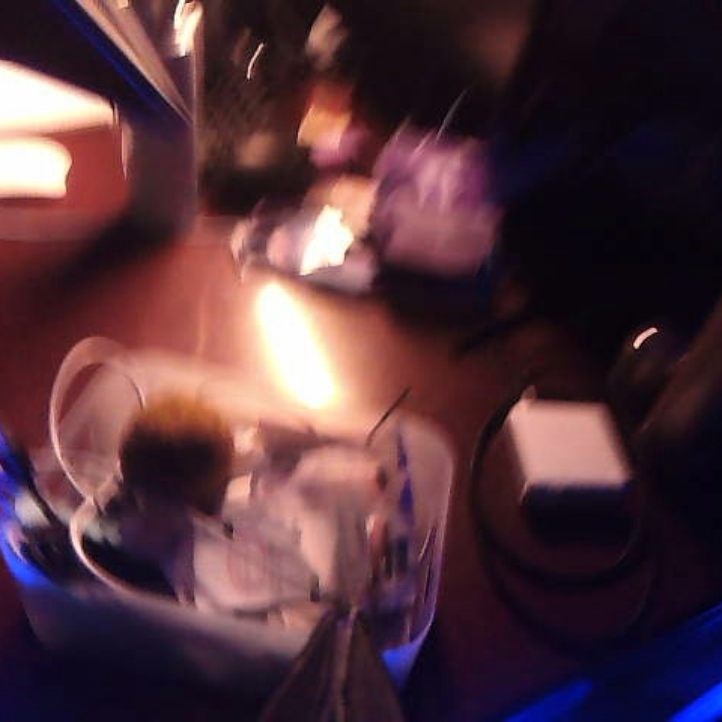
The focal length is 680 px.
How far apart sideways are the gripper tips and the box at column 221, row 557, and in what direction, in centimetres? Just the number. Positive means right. -9.4
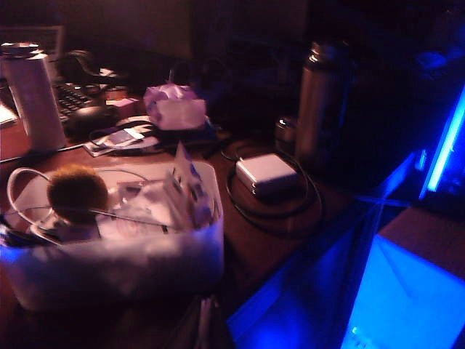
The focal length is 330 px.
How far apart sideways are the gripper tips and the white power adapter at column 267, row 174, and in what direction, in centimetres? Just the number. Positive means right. 5.0
